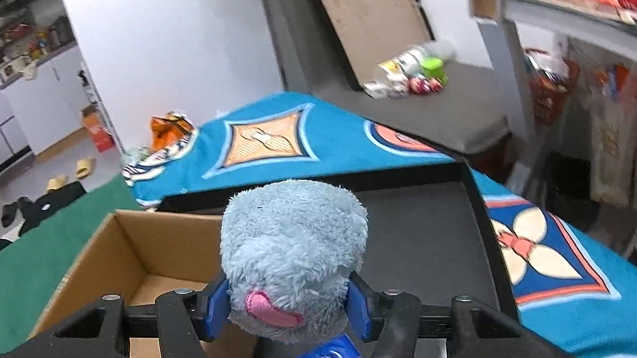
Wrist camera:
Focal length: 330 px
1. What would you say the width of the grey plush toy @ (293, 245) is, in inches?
2.0 inches or so.
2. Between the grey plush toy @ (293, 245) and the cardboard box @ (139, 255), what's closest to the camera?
The grey plush toy is the nearer one.
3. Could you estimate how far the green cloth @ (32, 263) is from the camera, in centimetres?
About 44.8 centimetres.
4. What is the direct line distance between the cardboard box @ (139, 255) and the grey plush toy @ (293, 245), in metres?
0.273 metres or so.
